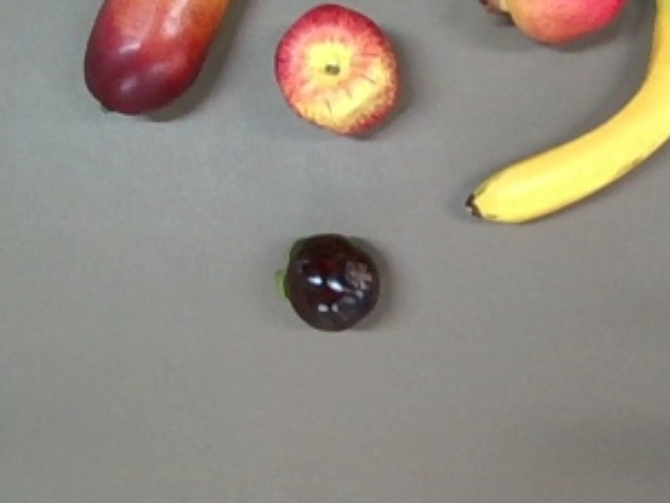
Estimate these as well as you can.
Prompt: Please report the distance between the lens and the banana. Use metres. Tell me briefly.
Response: 0.513 metres or so.

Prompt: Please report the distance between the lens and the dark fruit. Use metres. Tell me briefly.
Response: 0.524 metres or so.

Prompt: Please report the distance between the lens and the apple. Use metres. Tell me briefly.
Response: 0.491 metres or so.

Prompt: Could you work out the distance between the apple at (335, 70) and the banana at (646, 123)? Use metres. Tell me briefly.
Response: Straight line: 0.185 metres.

